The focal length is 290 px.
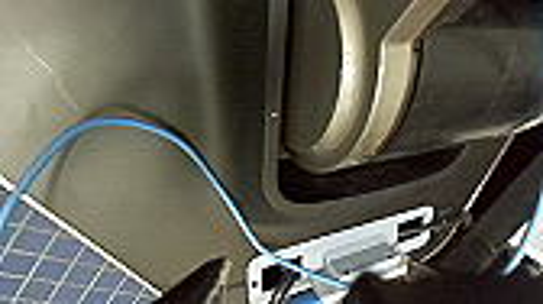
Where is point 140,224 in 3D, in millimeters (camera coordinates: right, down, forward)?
(-85, 44, 194)

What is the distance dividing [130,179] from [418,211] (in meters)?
0.282

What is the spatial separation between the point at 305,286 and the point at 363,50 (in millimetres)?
217

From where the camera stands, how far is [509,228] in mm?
798

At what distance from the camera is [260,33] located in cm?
15.5

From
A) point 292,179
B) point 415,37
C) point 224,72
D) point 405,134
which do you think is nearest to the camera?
point 415,37

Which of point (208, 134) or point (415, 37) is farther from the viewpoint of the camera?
point (208, 134)

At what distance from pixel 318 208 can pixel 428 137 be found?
93 millimetres

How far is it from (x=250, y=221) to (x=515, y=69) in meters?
0.188

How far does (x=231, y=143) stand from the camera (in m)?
0.195

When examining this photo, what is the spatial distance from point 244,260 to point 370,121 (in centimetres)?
16.3

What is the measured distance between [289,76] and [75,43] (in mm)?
114

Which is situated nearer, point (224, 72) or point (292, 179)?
point (224, 72)

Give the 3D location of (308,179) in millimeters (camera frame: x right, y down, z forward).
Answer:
(35, 17, 240)

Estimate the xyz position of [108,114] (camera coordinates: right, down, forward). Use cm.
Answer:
(-9.2, -2.6, 16.7)

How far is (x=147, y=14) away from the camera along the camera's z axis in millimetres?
157

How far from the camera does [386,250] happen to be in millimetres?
283

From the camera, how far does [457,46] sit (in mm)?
129

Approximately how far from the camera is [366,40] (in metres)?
0.117

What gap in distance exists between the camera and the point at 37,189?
163 millimetres

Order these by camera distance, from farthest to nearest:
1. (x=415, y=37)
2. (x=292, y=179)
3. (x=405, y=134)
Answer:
(x=292, y=179) > (x=405, y=134) > (x=415, y=37)

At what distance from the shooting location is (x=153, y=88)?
6.74 inches
